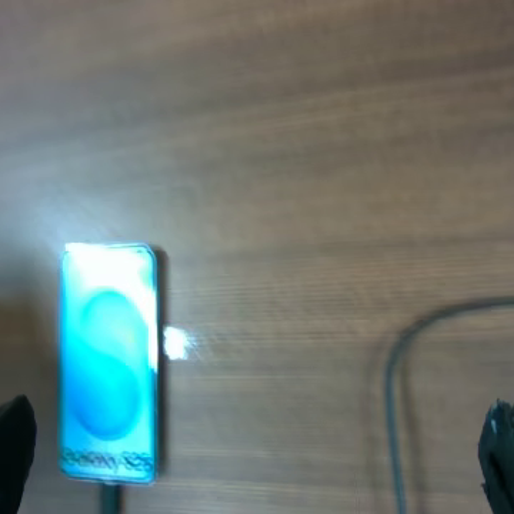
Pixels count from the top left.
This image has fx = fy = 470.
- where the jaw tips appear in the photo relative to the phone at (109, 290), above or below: below
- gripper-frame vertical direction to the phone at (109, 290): down
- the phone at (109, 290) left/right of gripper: left
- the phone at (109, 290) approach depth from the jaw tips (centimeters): 19
